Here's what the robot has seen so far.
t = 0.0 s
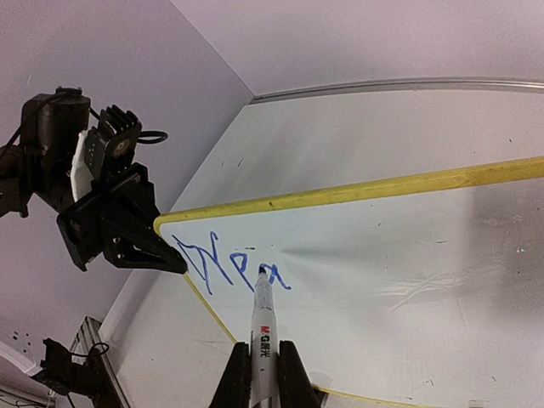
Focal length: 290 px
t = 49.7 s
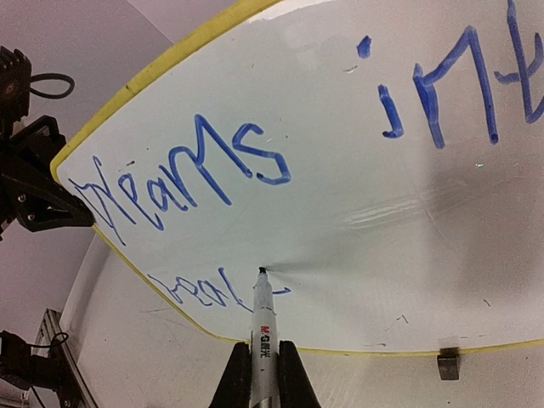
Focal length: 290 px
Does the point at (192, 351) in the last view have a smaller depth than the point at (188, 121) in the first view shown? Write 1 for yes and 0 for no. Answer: 1
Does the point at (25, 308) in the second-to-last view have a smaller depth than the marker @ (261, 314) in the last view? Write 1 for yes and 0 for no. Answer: 0
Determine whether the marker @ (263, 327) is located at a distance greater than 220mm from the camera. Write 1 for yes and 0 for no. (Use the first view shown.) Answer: 0
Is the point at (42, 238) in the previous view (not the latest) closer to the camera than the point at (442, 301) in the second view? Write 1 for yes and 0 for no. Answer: 0
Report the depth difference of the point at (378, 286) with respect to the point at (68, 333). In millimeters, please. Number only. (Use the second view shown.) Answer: -359
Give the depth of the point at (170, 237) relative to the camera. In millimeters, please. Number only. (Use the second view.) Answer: 162
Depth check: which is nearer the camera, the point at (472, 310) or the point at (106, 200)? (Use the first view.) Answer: point at (472, 310)
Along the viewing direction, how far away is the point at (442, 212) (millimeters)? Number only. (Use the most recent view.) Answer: 92
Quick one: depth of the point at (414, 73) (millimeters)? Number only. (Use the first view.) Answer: 449
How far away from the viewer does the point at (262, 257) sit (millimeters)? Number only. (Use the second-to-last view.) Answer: 168
